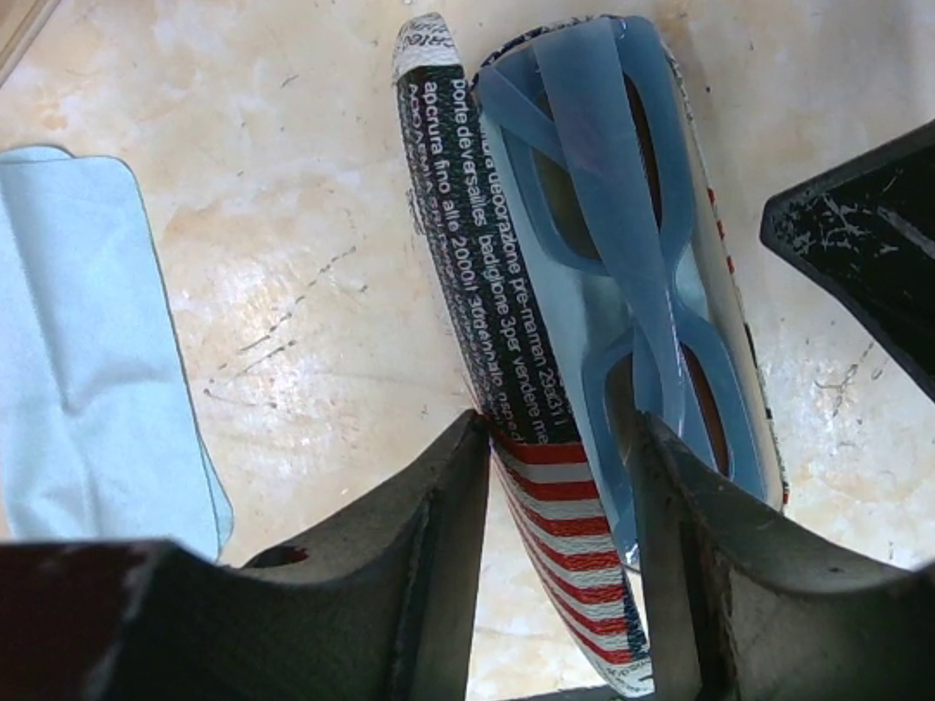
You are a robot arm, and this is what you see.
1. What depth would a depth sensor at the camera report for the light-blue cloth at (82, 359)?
About 208 mm from the camera.
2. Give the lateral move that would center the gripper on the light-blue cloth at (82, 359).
Something like 149 mm to the left.
